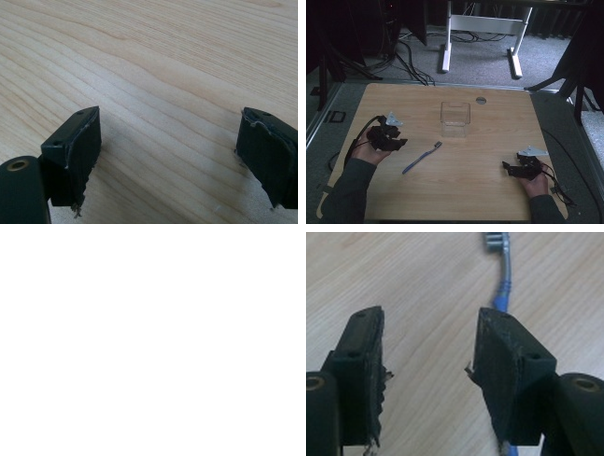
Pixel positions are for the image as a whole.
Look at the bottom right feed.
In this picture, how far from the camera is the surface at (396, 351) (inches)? 8.8
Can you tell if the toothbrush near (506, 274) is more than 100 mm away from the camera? Yep
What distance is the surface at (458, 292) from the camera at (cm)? 23.9
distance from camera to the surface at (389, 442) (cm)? 20.9
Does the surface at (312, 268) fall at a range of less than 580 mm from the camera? Yep
